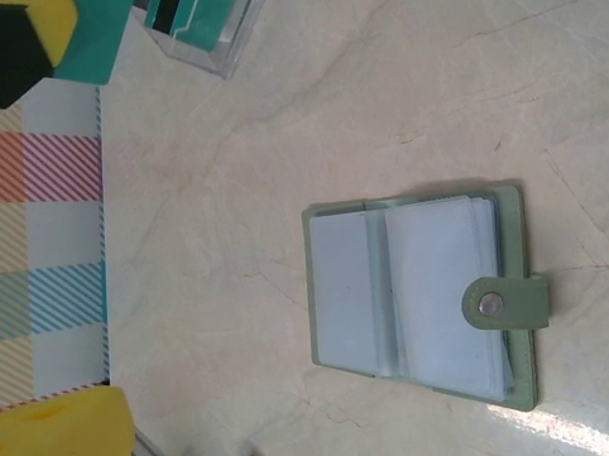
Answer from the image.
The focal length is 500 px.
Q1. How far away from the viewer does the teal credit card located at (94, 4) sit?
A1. 11.5 in.

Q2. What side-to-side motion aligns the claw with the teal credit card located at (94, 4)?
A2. 6.5 in left.

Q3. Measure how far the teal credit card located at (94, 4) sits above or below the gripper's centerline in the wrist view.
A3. 2.4 in up.

